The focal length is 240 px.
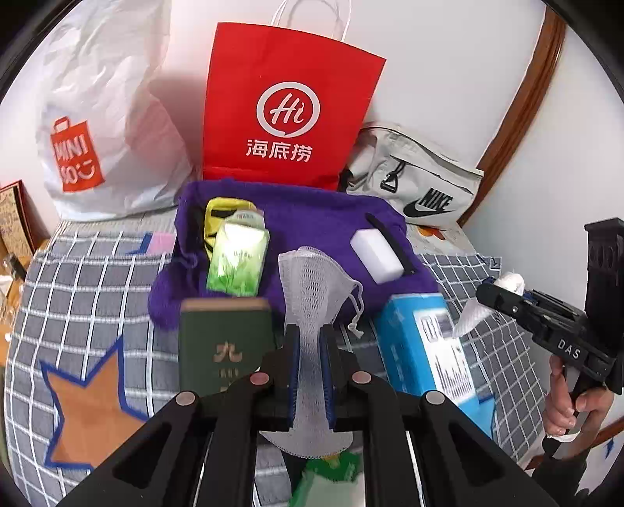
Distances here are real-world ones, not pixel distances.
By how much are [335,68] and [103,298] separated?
0.400m

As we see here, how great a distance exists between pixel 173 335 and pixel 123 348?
2.37 inches

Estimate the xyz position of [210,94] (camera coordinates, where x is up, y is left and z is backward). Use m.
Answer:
(0.226, 0.125, -0.227)

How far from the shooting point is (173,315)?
19.5 cm

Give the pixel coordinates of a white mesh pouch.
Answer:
(312,281)

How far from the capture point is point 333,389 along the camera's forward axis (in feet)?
0.242

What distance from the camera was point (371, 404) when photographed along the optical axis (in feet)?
0.213

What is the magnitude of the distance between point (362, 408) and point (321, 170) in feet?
1.157

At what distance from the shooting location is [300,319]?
117 mm

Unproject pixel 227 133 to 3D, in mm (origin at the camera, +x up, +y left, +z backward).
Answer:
(190, 111, -279)

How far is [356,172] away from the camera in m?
0.394

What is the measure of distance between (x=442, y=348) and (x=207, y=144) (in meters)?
0.398

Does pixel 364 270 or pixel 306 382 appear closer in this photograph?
pixel 306 382

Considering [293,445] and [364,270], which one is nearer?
[293,445]

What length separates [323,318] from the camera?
117mm

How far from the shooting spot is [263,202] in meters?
0.350

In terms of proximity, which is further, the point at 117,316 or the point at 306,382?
the point at 117,316

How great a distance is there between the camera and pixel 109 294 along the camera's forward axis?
0.675 ft
